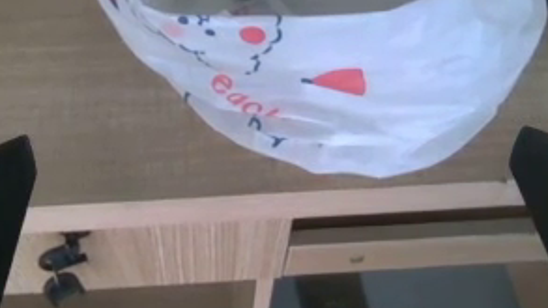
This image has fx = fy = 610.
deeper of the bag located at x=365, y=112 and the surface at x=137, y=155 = the surface at x=137, y=155
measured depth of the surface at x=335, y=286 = 44 in
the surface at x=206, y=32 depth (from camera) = 11 in
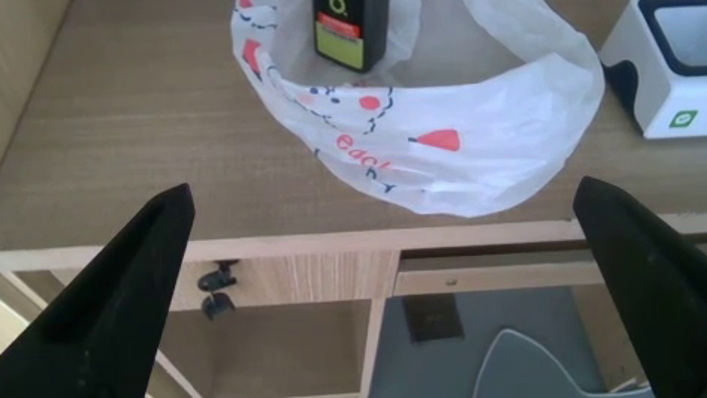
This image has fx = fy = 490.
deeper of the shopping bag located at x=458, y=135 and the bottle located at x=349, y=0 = the bottle
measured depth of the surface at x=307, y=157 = 16 in
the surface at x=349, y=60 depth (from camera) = 18 in
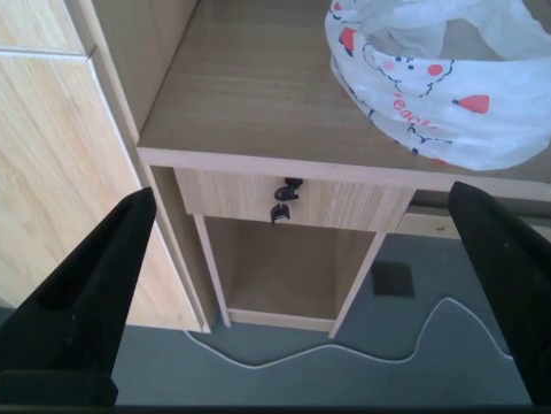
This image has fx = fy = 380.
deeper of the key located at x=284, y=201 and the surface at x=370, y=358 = the surface at x=370, y=358
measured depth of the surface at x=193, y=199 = 20 in
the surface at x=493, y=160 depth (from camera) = 15 in
